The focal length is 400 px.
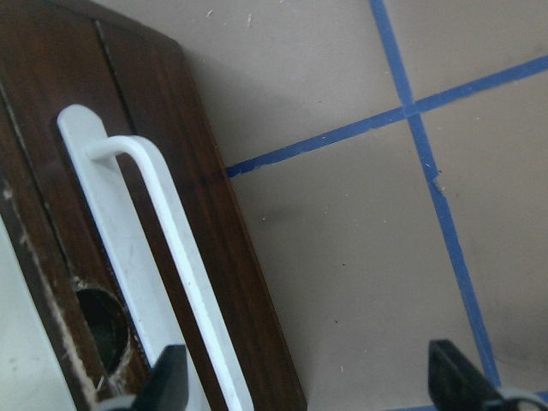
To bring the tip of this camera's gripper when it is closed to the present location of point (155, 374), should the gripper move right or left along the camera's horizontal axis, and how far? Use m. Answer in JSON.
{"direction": "left", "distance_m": 0.049}

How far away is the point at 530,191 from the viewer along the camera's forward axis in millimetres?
289

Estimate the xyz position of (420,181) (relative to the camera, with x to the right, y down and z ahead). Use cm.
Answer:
(11.1, -1.7, 30.9)

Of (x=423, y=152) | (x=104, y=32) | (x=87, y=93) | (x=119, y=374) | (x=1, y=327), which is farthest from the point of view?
(x=423, y=152)

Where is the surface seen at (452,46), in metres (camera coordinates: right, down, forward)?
(0.127, -0.114, 0.288)

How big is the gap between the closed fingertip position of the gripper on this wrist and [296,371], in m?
0.224

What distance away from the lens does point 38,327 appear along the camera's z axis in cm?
15.5

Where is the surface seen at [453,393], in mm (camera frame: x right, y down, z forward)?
(55, 60, 125)

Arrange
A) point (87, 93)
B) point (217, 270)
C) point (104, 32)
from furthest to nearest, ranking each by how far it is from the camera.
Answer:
1. point (217, 270)
2. point (104, 32)
3. point (87, 93)

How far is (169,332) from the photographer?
0.673ft

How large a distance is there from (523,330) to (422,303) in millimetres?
76

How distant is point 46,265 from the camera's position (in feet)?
0.515

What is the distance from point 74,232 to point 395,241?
23.7 cm

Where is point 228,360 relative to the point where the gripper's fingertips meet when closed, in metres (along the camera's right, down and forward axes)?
(-0.036, 0.018, 0.036)

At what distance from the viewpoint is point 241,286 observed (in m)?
0.306

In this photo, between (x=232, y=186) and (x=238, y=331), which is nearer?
(x=238, y=331)

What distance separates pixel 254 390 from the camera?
11.00 inches

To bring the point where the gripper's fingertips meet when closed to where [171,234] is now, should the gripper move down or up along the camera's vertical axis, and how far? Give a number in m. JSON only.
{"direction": "up", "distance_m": 0.045}

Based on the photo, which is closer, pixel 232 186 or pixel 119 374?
pixel 119 374

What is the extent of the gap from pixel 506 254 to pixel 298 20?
0.796 ft

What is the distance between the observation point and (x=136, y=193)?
22.0 centimetres

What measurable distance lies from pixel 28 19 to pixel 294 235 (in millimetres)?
236

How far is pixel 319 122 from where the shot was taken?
323mm

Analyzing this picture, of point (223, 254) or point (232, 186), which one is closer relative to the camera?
point (223, 254)

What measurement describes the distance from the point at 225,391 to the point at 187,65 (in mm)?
261

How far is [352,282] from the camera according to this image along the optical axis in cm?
33.6

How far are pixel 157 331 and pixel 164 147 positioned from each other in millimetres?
122
